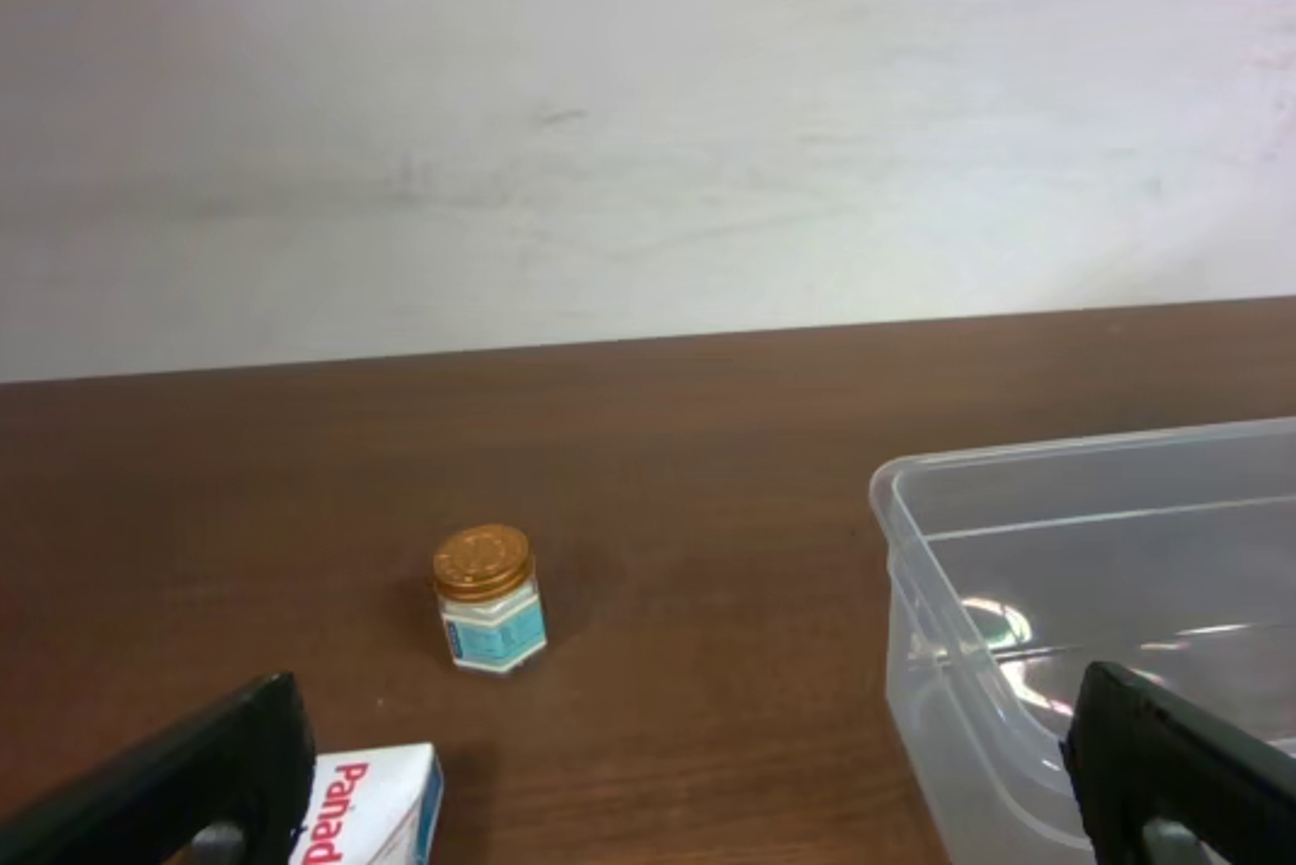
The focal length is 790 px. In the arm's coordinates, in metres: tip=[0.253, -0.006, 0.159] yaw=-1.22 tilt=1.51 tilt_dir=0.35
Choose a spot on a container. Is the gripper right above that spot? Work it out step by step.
Container: at (483, 563)
Where the gripper would land: below the picture
Gap right in the picture ≈ -0.087 m
Gap up in the picture ≈ 0.177 m
Picture right, in the arm's axes = (cos(yaw), sin(yaw)) = (cos(-1.22), sin(-1.22)) = (0.344, -0.939)
Picture up, in the arm's axes = (-sin(yaw), cos(yaw)) = (0.939, 0.344)
Move = gap right × picture right + gap up × picture up = -0.087 × (0.344, -0.939) + 0.177 × (0.939, 0.344) = (0.136, 0.143) m
Goal = tip + move = (0.253, -0.006) + (0.136, 0.143) = (0.389, 0.137) m
Length of the move = √(0.136² + 0.143²) = 0.197 m
Lined up (within 0.02 m)? 0.197 ≥ 0.02, so no
